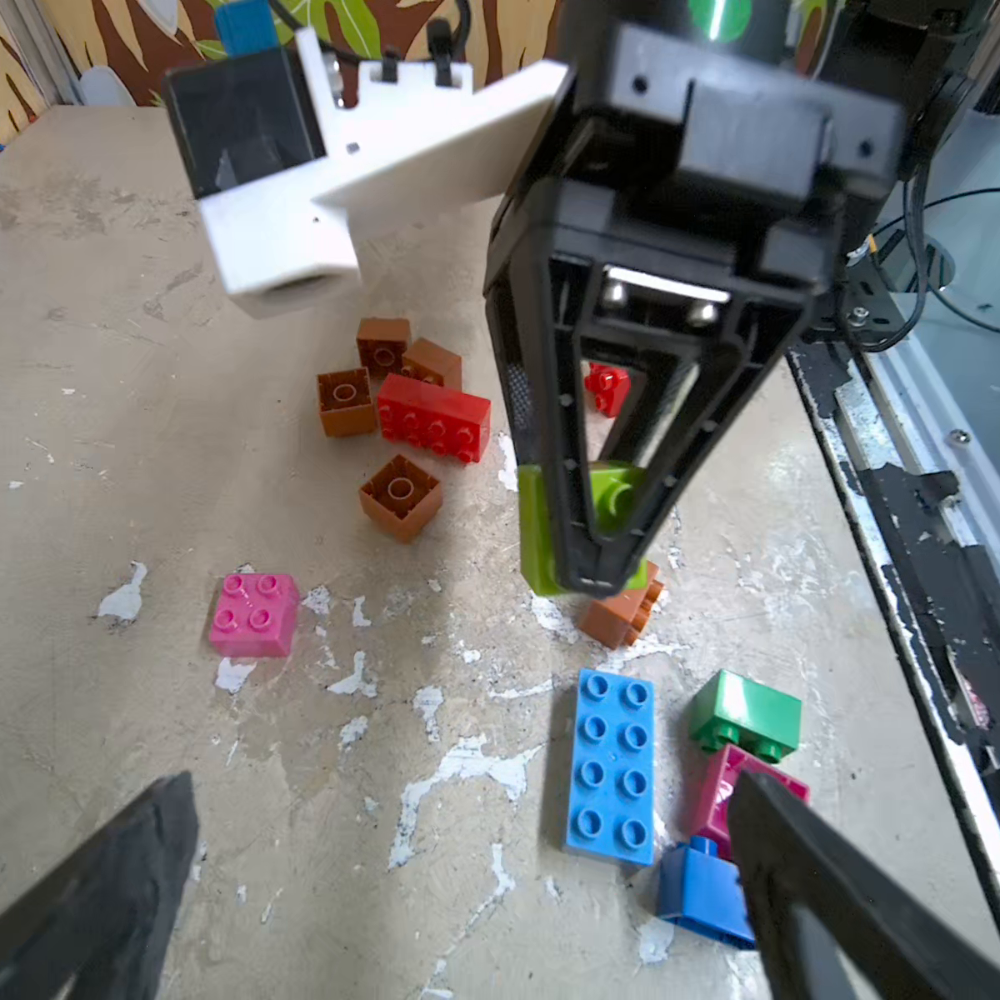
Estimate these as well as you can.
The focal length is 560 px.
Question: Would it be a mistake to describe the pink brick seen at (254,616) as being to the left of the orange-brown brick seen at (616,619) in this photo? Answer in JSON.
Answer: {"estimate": "no"}

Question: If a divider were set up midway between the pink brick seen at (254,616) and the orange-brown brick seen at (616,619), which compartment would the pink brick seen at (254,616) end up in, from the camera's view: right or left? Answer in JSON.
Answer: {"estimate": "left"}

